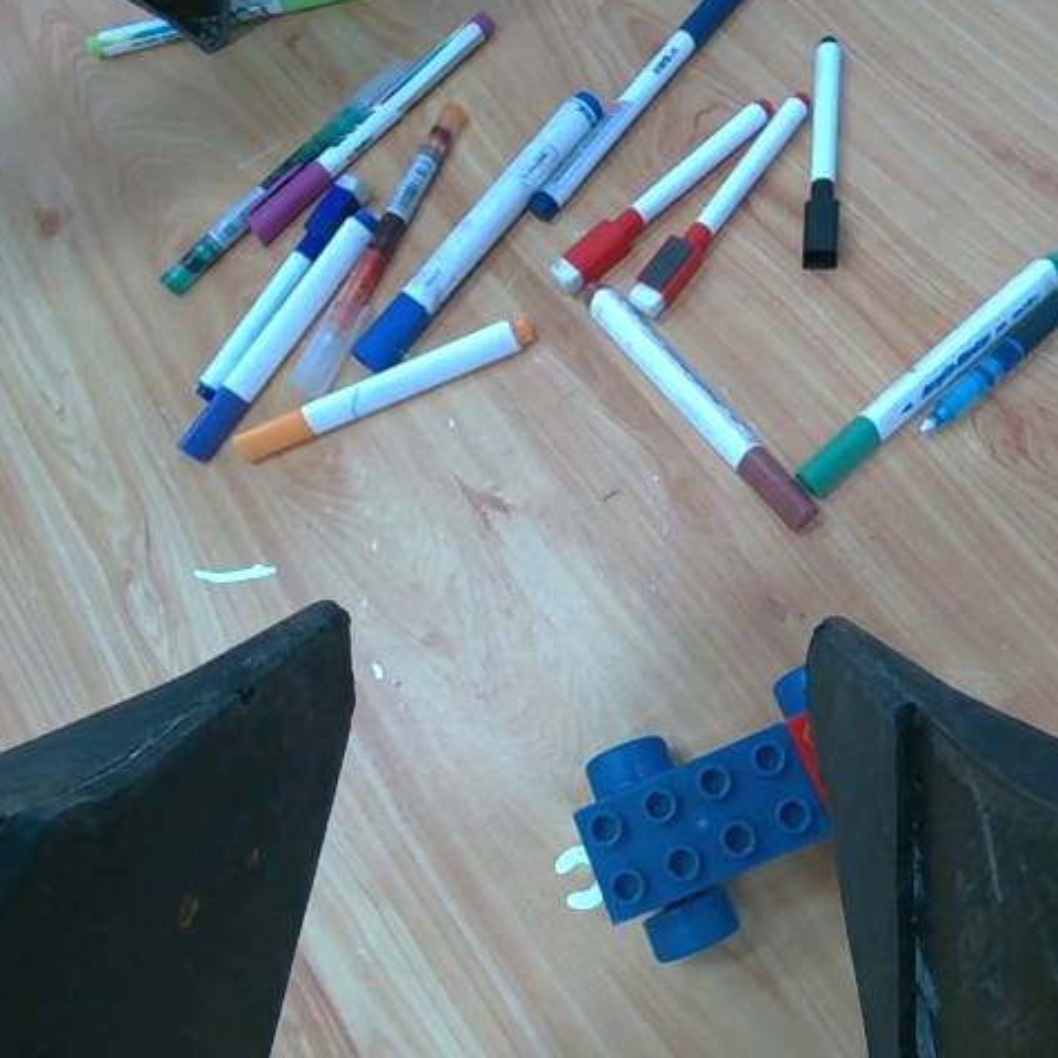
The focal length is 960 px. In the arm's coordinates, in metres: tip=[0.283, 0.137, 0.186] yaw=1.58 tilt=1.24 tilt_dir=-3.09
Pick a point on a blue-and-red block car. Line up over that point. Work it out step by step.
Blue-and-red block car: at (685, 823)
Going straight down, the gripper lands at: (664, 752)
Offset right in the image ≈ 0.008 m
Offset up in the image ≈ -0.022 m
Image right, in the arm's axes = (cos(yaw), sin(yaw)) = (cos(1.58), sin(1.58)) = (-0.009, 1.000)
Image up, in the arm's axes = (-sin(yaw), cos(yaw)) = (-1.000, -0.009)
Move = offset right × image right + offset up × image up = 0.008 × (-0.009, 1.000) + (-0.022) × (-1.000, -0.009) = (0.022, 0.008) m
Target = tip + move = (0.283, 0.137) + (0.022, 0.008) = (0.305, 0.145) m
Length of the move = √(0.022² + 0.008²) = 0.023 m
Lined up to begin with (within 0.02 m)? 0.023 ≥ 0.02, so no
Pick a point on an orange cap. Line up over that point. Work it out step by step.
Orange cap: at (281, 434)
Going straight down, the gripper lands at: (664, 752)
Offset right in the image ≈ -0.146 m
Offset up in the image ≈ 0.123 m
Image right, in the arm's axes = (cos(yaw), sin(yaw)) = (cos(1.58), sin(1.58)) = (-0.009, 1.000)
Image up, in the arm's axes = (-sin(yaw), cos(yaw)) = (-1.000, -0.009)
Move = offset right × image right + offset up × image up = -0.146 × (-0.009, 1.000) + 0.123 × (-1.000, -0.009) = (-0.122, -0.147) m
Target = tip + move = (0.283, 0.137) + (-0.122, -0.147) = (0.161, -0.010) m
Length of the move = √((-0.122)² + (-0.147)²) = 0.191 m
Lined up to begin with (within 0.02 m)? 0.191 ≥ 0.02, so no
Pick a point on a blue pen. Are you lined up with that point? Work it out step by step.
Blue pen: at (1045, 318)
Going straight down, the gripper lands at: (664, 752)
Offset right in the image ≈ 0.134 m
Offset up in the image ≈ 0.144 m
Image right, in the arm's axes = (cos(yaw), sin(yaw)) = (cos(1.58), sin(1.58)) = (-0.009, 1.000)
Image up, in the arm's axes = (-sin(yaw), cos(yaw)) = (-1.000, -0.009)
Move = offset right × image right + offset up × image up = 0.134 × (-0.009, 1.000) + 0.144 × (-1.000, -0.009) = (-0.145, 0.133) m
Target = tip + move = (0.283, 0.137) + (-0.145, 0.133) = (0.138, 0.270) m
Length of the move = √((-0.145)² + 0.133²) = 0.197 m
Lined up (within 0.02 m)? 0.197 ≥ 0.02, so no
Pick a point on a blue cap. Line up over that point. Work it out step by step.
Blue cap: at (398, 325)
Going straight down, the gripper lands at: (664, 752)
Offset right in the image ≈ -0.100 m
Offset up in the image ≈ 0.163 m
Image right, in the arm's axes = (cos(yaw), sin(yaw)) = (cos(1.58), sin(1.58)) = (-0.009, 1.000)
Image up, in the arm's axes = (-sin(yaw), cos(yaw)) = (-1.000, -0.009)
Move = offset right × image right + offset up × image up = -0.100 × (-0.009, 1.000) + 0.163 × (-1.000, -0.009) = (-0.162, -0.101) m
Target = tip + move = (0.283, 0.137) + (-0.162, -0.101) = (0.121, 0.036) m
Length of the move = √((-0.162)² + (-0.101)²) = 0.191 m
Lined up to begin with (within 0.02 m)? 0.191 ≥ 0.02, so no
